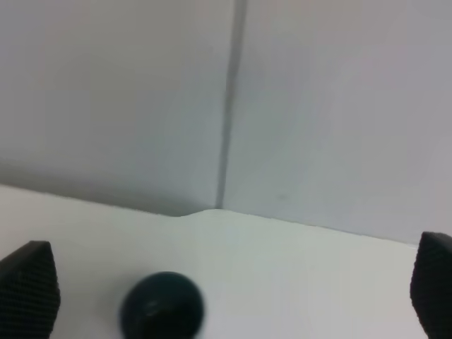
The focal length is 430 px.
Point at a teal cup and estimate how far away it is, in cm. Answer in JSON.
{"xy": [162, 308], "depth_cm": 37.9}
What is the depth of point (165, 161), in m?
0.500
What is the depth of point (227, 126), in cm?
44.1
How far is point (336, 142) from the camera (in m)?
0.430
